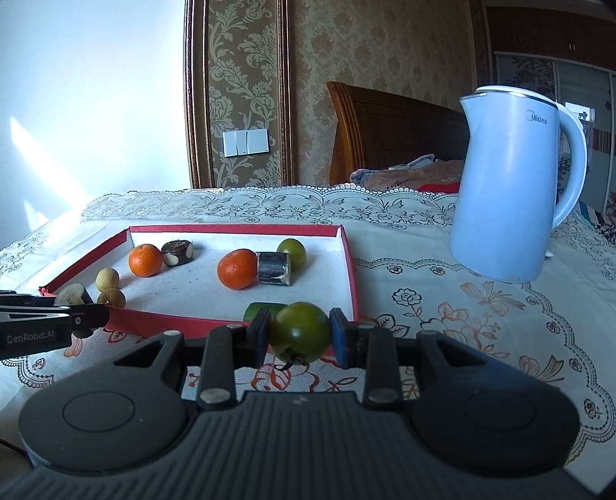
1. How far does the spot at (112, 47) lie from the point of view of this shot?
Looks like 62.3 cm.
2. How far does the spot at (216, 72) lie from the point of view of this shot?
Looks like 81.4 cm.
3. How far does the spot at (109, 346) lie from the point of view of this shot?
Looks like 20.3 cm.
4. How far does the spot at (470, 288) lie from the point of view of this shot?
Looks like 27.1 cm.
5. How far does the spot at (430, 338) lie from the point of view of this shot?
Looks like 8.2 cm.
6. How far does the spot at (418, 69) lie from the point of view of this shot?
Looks like 146.0 cm.
